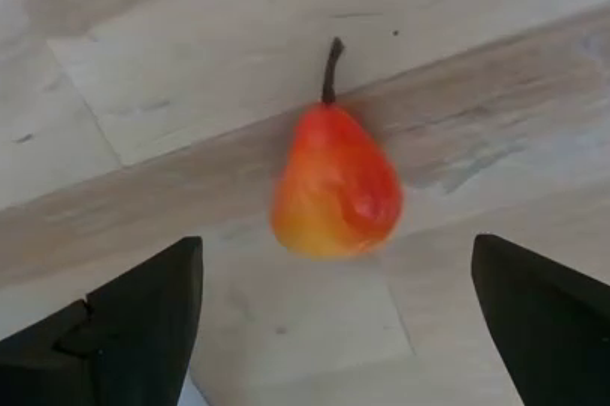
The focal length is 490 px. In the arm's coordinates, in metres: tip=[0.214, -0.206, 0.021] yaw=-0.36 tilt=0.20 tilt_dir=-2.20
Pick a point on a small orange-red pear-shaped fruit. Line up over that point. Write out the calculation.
Small orange-red pear-shaped fruit: at (338, 200)
Where the gripper would land: (335, 240)
Error right in the picture ≈ 0.001 m
Error up in the picture ≈ 0.010 m
Picture right, in the arm's axes = (cos(yaw), sin(yaw)) = (cos(-0.36), sin(-0.36)) = (0.936, -0.352)
Picture up, in the arm's axes = (-sin(yaw), cos(yaw)) = (0.352, 0.936)
Move = error right * picture right + error up * picture up = 0.001 * (0.936, -0.352) + 0.010 * (0.352, 0.936) = (0.004, 0.009) m
Goal = tip + move = (0.214, -0.206) + (0.004, 0.009) = (0.218, -0.197) m
Distance to move = sqrt(0.004^2 + 0.009^2) = 0.010 m
Already lined up (within 0.02 m)? 0.010 < 0.02, so yes
